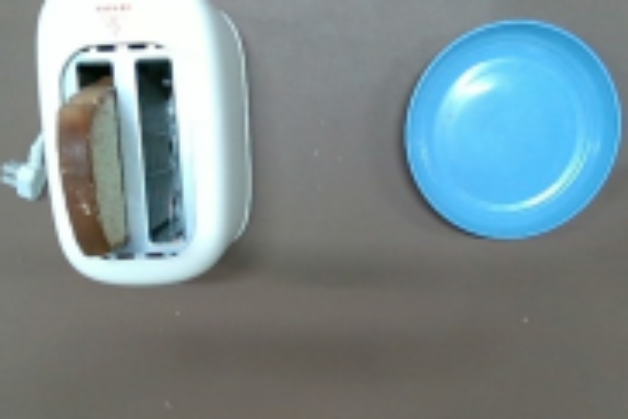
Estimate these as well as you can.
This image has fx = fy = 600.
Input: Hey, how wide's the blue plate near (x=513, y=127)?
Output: ~198 mm
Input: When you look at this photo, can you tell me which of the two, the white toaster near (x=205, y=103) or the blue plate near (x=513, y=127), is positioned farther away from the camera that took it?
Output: the blue plate
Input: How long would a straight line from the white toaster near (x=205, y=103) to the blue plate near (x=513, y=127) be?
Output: ~306 mm
